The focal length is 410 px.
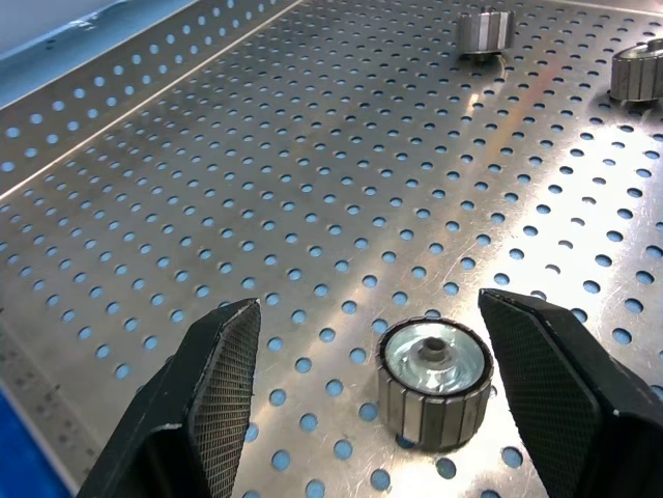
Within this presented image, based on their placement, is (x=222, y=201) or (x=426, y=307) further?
(x=222, y=201)

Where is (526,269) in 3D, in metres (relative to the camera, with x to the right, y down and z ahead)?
(0.082, 0.007, 0.172)

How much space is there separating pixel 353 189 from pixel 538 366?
0.15 meters

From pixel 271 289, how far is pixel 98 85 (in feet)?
0.69

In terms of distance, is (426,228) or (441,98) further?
(441,98)

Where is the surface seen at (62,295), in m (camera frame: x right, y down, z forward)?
(-0.131, 0.021, 0.196)

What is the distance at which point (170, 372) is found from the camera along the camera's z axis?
0.07 metres

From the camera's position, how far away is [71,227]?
0.23 m

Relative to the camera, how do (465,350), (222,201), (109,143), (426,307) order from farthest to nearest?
(109,143), (222,201), (426,307), (465,350)

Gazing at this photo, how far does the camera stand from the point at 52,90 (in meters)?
0.26

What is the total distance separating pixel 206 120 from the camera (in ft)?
0.89

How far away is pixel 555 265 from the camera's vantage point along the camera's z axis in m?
0.17

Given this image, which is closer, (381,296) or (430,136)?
(381,296)

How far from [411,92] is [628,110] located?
4.78 inches

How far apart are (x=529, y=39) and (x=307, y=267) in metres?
0.23

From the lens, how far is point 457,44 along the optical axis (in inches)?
10.97

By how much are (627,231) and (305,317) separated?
145 millimetres

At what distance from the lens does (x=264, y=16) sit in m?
0.35

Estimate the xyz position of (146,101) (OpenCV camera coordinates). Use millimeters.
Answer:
(-139, -113, 301)

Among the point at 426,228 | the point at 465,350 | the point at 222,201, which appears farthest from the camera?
the point at 222,201

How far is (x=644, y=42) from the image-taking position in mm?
263

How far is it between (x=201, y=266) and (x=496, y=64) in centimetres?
22.7

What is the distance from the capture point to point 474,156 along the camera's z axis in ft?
0.71
